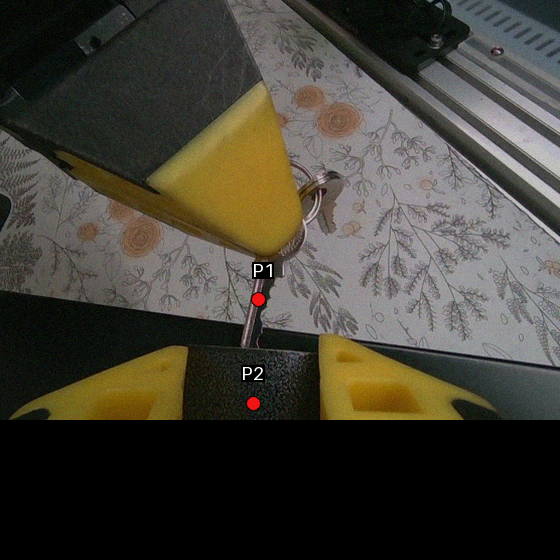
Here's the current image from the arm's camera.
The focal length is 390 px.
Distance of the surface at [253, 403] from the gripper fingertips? Approx. 1.4 cm
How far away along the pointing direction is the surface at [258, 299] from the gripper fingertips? Approx. 1.1 cm
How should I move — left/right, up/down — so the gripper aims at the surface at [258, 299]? 0.2 cm right; 1.0 cm up
